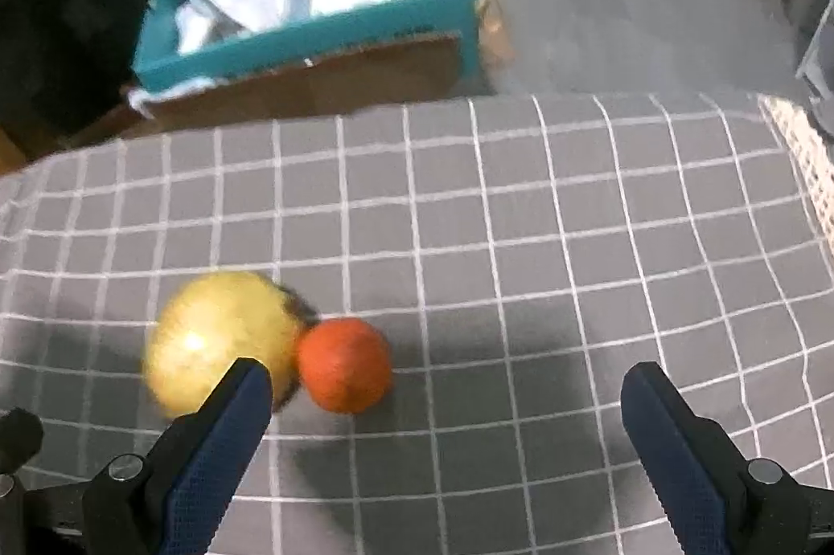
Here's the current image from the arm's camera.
The teal plastic crate near column 448, row 9 doesn't move, so does the orange near column 345, row 361 have to travel farther from the camera or closer to the camera to get to it? Farther
Compared with 20mm, is the orange near column 345, row 361 narrower? No
To get to the orange near column 345, row 361, does the teal plastic crate near column 448, row 9 need to travel up or down in the frame? Down
